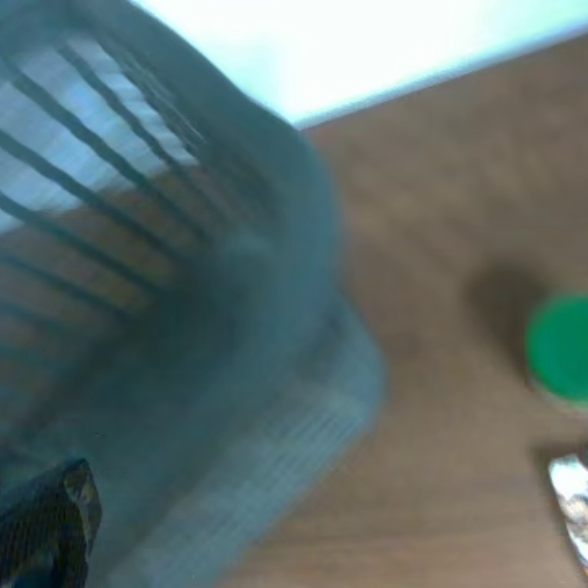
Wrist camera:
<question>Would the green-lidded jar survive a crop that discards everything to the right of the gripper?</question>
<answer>no</answer>
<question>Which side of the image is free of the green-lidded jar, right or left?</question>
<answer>left</answer>
